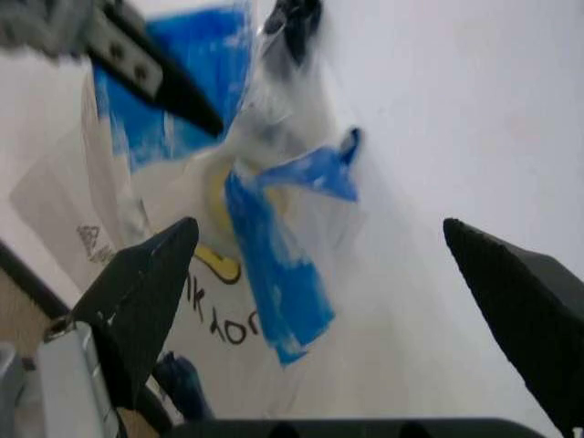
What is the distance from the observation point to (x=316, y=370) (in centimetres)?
43.1

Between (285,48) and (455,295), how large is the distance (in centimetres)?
30.0

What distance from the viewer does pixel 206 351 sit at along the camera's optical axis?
49.4 cm

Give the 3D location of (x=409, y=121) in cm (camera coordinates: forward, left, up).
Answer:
(34.4, -14.1, 8.4)

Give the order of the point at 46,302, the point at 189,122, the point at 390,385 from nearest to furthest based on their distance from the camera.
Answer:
1. the point at 189,122
2. the point at 390,385
3. the point at 46,302

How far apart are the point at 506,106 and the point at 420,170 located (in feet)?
0.315

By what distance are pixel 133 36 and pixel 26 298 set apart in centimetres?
77.6

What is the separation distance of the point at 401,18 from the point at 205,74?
0.894 ft

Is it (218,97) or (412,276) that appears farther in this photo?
(412,276)

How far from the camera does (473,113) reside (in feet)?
1.051

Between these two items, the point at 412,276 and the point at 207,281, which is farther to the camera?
the point at 207,281

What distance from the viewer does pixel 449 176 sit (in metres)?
0.337

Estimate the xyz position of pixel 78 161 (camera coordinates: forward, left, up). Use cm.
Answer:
(55.5, 39.6, 8.1)

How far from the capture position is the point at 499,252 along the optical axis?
91mm

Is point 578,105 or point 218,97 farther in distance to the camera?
point 578,105

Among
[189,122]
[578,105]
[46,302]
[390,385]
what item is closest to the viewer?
[189,122]

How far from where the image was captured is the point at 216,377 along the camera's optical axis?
0.495 meters

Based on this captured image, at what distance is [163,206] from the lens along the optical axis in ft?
1.511

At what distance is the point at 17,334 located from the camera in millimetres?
606

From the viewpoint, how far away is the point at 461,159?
0.330m

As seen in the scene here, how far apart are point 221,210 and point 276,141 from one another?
0.353 feet

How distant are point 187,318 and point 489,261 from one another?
0.468 m

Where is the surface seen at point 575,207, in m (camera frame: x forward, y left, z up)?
(0.300, -0.294, 0.008)
